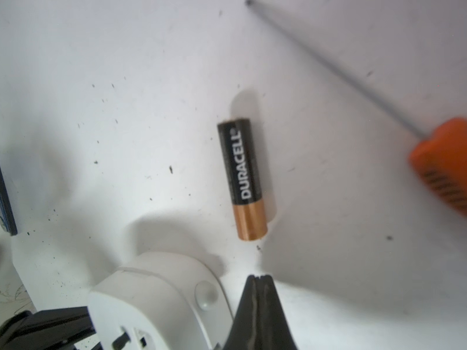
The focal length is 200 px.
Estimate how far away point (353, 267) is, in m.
0.085
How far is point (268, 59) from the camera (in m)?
0.080
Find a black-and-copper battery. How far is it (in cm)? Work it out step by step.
Position in the image: (235, 130)
Edges: (232, 119), (255, 239)
Size in the image = √((255 - 232)² + (239 - 119)²) = 122 px
Physical size ≈ 4.9 cm
Distance = focal length · physical size / size in the image = 200 · 4.9 / 122 = 8.0 cm
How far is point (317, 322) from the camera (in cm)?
9.9
